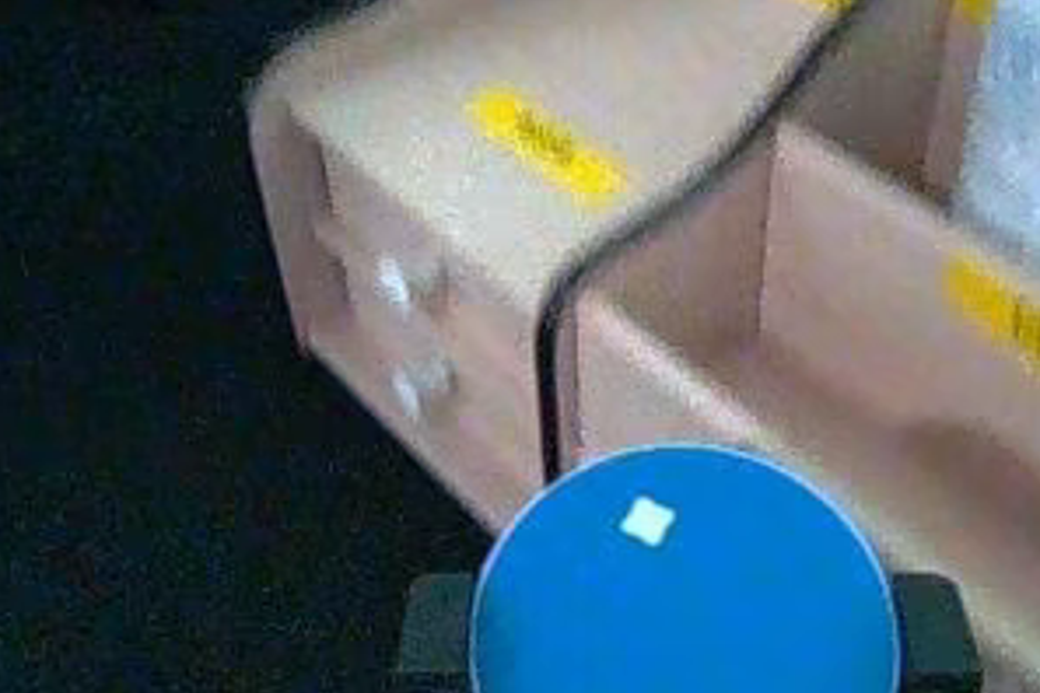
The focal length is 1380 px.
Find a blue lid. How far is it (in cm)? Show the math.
Pixel: (684, 638)
Endpoints: (474, 649), (894, 649)
Size in the image = 894 - 474 = 420 px
True size ≈ 4.7 cm
Depth = focal length · true size / size in the image = 1380 · 4.7 / 420 = 15.4 cm
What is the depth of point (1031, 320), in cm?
26.1
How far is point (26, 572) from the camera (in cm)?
33.8
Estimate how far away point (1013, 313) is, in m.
0.264
